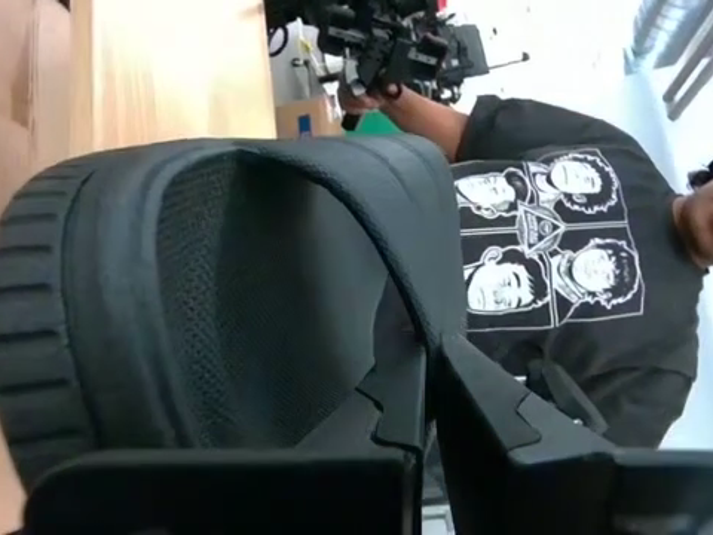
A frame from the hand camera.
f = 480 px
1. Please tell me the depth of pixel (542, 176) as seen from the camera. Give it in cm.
74.7 centimetres.
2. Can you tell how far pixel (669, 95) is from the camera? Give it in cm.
311.3 centimetres.
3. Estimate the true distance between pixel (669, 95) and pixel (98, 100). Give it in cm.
382.4 centimetres.
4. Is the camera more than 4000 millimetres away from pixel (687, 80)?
No.
